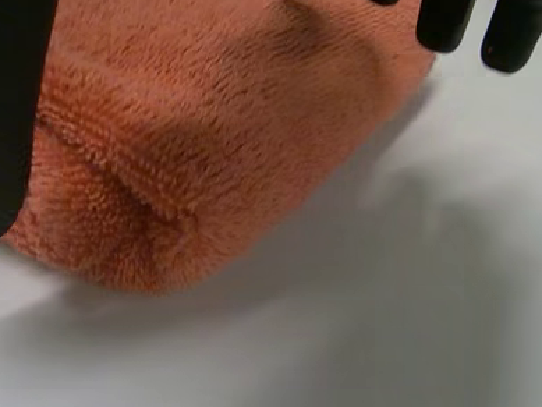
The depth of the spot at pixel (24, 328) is 5.2 inches.
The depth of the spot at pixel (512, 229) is 7.3 inches.
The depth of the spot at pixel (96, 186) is 5.4 inches.
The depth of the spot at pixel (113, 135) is 5.3 inches.
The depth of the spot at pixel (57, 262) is 5.5 inches.
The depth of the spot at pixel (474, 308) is 6.0 inches.
